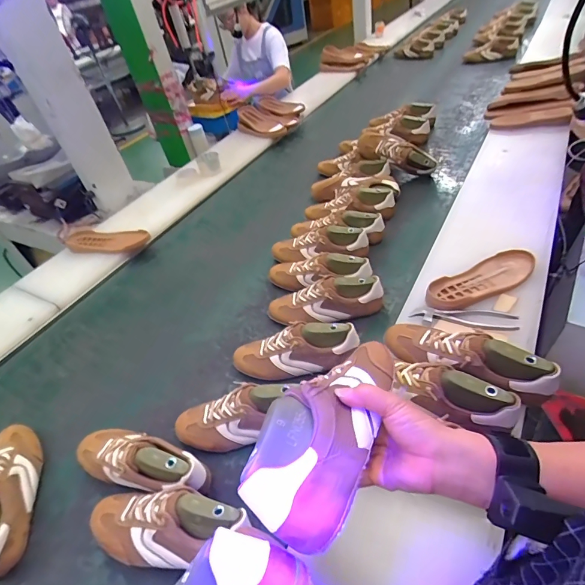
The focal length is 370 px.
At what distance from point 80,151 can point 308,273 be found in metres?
0.97

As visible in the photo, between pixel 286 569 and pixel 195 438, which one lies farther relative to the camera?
pixel 195 438

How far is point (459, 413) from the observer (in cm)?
54.9

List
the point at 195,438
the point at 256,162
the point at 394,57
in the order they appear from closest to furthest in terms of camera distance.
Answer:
1. the point at 195,438
2. the point at 256,162
3. the point at 394,57

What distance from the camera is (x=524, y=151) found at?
3.984 ft

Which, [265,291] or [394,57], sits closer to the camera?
[265,291]

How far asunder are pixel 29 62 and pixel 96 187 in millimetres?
403

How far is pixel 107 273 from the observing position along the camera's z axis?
45.77 inches

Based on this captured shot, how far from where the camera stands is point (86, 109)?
125.3 cm

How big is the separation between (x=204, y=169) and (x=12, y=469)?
1.20 meters

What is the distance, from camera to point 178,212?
1.32m

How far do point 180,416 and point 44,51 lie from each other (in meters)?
1.14

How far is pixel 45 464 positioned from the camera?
2.345 feet

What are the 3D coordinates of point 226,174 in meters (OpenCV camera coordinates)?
(-0.277, -0.493, 1.557)

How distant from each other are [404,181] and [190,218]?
30.05 inches

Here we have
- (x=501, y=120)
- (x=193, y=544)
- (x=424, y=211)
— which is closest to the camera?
(x=193, y=544)

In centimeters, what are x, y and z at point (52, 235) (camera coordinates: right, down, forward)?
(-95.8, -22.9, 148.4)

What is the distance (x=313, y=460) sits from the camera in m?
0.31

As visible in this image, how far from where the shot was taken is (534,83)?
137.9 cm

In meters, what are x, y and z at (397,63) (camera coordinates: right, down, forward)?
(0.638, -1.398, 2.265)

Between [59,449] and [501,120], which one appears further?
[501,120]

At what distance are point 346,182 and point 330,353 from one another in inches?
25.37

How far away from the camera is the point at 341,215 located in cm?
104.2
